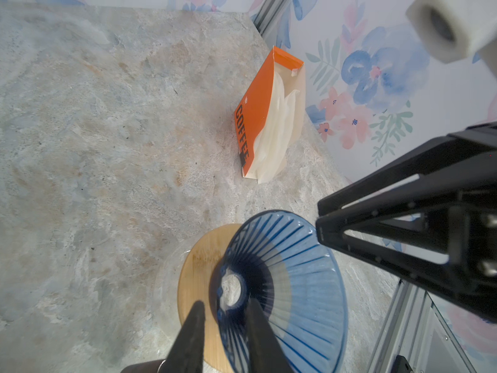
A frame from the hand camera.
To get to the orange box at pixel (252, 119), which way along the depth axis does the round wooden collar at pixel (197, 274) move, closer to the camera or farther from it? Farther
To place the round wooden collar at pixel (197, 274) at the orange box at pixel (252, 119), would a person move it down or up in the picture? Up
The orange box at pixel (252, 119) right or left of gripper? Right
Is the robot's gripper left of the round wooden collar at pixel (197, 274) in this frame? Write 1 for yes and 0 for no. 0
